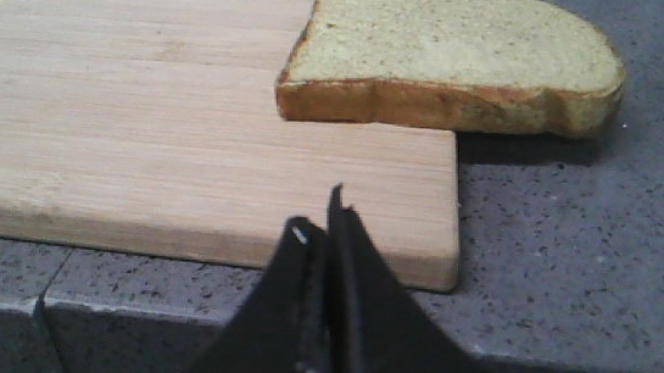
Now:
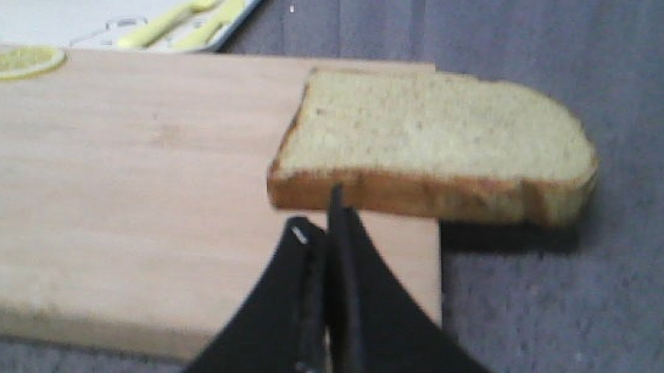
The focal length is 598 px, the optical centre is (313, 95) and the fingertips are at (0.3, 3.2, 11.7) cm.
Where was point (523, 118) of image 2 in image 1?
[545, 32]
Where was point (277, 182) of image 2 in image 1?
[286, 92]
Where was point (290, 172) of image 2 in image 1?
[300, 82]
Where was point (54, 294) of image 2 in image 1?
[56, 196]
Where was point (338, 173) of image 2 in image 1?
[350, 83]
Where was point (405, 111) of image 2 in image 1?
[420, 25]
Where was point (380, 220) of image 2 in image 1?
[394, 130]
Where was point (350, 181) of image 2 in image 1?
[362, 89]
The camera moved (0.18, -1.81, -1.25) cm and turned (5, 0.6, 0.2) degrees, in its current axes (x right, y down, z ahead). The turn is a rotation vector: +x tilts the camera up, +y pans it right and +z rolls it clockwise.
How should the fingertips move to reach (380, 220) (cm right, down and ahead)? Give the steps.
Same point in image 1: (394, 130)
Lens distortion: small
Without the rotation = (394, 130) rotated by (-5, -0.6, -0.2) degrees = (389, 182)
Shift in y = 182 - 220 = -38 px
Pixels from centre = 182 - 95 = 87 px
Depth = (focal length * move down - pixels from centre * move ahead) / shift = (598 * (-1.81) - 87 * (-1.25)) / (-38) = (-1082.38 - (-108.75)) / (-38) = -973.63 / (-38) = 25.6 cm
Right of the camera = (x - centre x) * depth / focal length = (380 - 313) * 25.6 / 598 = 2.9 cm
Down from the camera = (y - centre y) * depth / focal length = (220 - 95) * 25.6 / 598 = 5.4 cm
Offset = (right, down, depth) - fingertips = (2.9, 5.4, 25.6) - (0.3, 3.2, 11.7) = (2.6, 2.2, 13.9) cm
Between the fingers? no
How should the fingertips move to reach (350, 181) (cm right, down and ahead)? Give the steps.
Same point in image 1: (362, 89)
Lens distortion: small
Without the rotation = (362, 89) rotated by (-5, -0.6, -0.2) degrees = (356, 141)
Shift in y = 141 - 181 = -40 px
Pixels from centre = 141 - 95 = 46 px
Depth = (focal length * move down - pixels from centre * move ahead) / shift = (598 * (-1.81) - 46 * (-1.25)) / (-40) = (-1082.38 - (-57.5)) / (-40) = -1024.88 / (-40) = 25.6 cm
Right of the camera = (x - centre x) * depth / focal length = (350 - 313) * 25.6 / 598 = 1.6 cm
Down from the camera = (y - centre y) * depth / focal length = (181 - 95) * 25.6 / 598 = 3.7 cm
Offset = (right, down, depth) - fingertips = (1.6, 3.7, 25.6) - (0.3, 3.2, 11.7) = (1.3, 0.5, 13.9) cm
Between the fingers? no
